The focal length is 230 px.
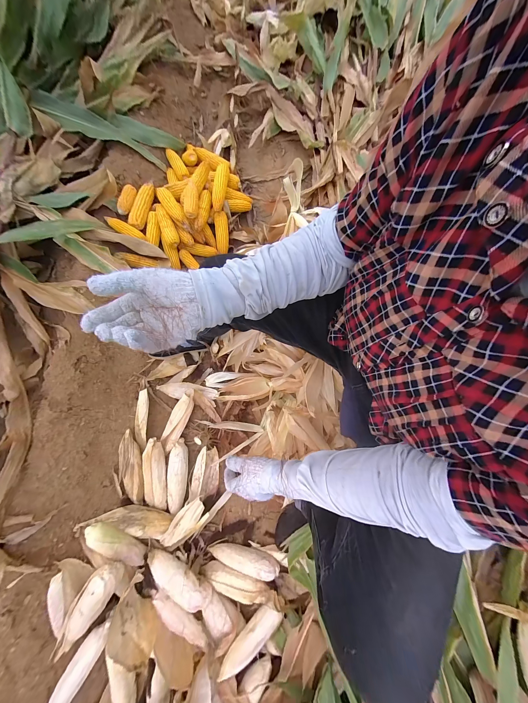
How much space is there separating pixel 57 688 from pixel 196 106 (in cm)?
211.3

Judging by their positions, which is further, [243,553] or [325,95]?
[325,95]

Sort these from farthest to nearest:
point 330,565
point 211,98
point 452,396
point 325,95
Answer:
point 211,98 > point 325,95 > point 330,565 > point 452,396

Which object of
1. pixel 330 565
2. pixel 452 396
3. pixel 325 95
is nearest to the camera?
pixel 452 396

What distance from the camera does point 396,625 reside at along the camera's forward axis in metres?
0.262

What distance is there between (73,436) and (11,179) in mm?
822

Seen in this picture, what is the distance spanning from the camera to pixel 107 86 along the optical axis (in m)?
0.831

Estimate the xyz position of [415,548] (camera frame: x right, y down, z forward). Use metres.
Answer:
(0.202, 0.264, 0.302)

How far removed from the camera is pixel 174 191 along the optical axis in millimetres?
940

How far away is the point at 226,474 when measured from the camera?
1.660 feet

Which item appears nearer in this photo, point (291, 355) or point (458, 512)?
point (458, 512)

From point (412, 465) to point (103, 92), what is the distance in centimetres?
146.8

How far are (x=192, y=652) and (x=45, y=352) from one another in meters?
0.914

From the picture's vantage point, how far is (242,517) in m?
0.720

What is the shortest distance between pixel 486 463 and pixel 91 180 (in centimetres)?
123.7

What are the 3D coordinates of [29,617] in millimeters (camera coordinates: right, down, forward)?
(-568, 646, 548)

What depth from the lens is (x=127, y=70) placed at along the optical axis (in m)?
0.943

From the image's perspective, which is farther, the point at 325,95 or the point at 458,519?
the point at 325,95

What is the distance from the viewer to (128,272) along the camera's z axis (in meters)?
0.268

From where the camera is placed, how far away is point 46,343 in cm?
71.9

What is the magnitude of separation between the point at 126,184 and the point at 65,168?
204 millimetres

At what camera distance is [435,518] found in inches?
9.99

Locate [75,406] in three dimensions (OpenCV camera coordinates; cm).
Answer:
(-58.2, 17.1, 69.7)
